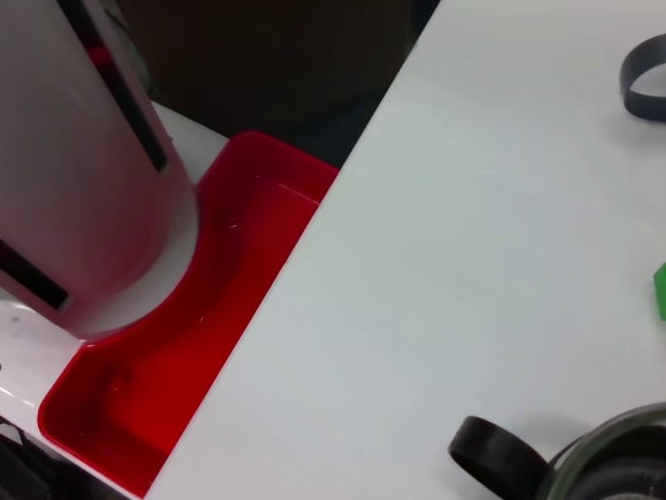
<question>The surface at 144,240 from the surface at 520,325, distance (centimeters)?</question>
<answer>approx. 49.0 cm</answer>
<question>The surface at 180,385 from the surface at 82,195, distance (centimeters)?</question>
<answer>approx. 23.2 cm</answer>
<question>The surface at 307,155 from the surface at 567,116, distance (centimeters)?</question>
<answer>approx. 49.8 cm</answer>
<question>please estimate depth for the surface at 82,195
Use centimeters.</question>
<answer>approx. 55.0 cm</answer>
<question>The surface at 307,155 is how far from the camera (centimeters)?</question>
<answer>approx. 73.3 cm</answer>
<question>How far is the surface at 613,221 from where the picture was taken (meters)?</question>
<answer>approx. 0.234 m</answer>
